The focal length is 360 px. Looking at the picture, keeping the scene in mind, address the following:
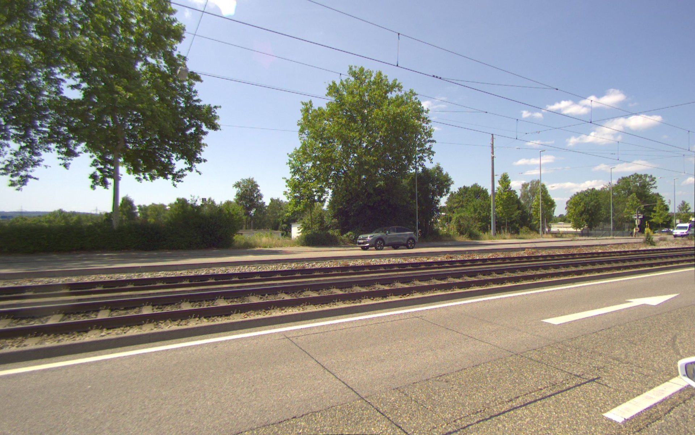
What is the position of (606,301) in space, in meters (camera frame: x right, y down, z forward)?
(4.78, 1.46, 6.65)

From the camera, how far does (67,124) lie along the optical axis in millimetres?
21334

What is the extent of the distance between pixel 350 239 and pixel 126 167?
17.8 metres

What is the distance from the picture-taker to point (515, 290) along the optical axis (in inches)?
299

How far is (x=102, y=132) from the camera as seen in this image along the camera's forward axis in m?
21.8

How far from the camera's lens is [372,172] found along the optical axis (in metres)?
28.2

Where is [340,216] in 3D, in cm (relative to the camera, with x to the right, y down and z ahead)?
(-96, -35, 3431)

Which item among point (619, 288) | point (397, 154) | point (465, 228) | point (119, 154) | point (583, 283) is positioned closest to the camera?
point (619, 288)

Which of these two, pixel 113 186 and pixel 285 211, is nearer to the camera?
pixel 113 186

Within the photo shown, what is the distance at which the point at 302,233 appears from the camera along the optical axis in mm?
28231

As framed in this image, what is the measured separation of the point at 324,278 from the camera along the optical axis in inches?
374

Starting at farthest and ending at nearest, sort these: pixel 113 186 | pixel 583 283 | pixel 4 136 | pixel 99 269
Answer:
pixel 113 186 > pixel 4 136 > pixel 99 269 > pixel 583 283

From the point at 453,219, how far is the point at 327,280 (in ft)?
110

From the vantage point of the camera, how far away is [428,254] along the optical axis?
16.4 m

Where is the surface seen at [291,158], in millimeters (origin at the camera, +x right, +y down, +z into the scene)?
(-4805, -4818, 29152)

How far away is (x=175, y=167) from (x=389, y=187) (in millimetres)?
17084

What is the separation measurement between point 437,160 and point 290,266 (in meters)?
27.5

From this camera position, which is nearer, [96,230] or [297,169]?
[96,230]

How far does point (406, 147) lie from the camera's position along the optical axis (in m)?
30.3

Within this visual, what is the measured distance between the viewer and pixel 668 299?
700 cm

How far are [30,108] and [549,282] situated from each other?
25.1m

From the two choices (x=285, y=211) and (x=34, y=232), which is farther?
(x=285, y=211)

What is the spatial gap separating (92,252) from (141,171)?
10131 millimetres
